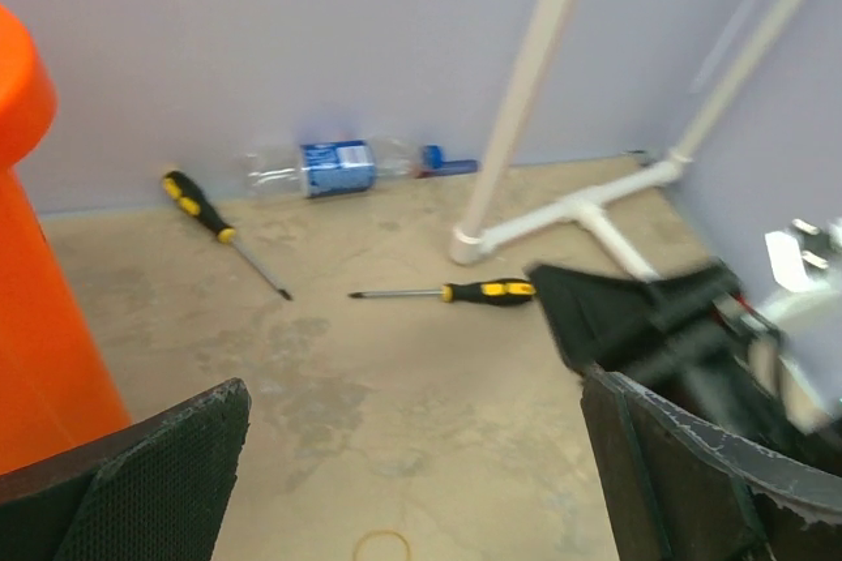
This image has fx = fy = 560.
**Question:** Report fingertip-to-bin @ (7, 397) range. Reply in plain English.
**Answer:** It measures 7.9 in.

